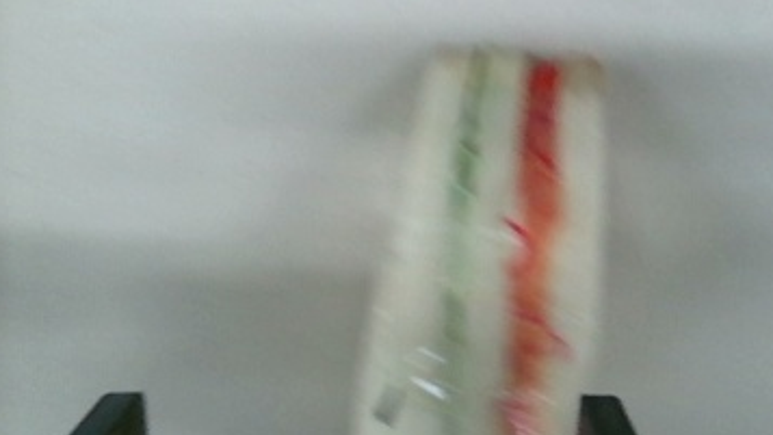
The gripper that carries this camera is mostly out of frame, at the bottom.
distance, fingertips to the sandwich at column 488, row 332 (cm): 5.3
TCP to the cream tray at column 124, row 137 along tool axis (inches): 3.9
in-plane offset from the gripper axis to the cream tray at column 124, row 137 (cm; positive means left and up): 8.0, 4.0
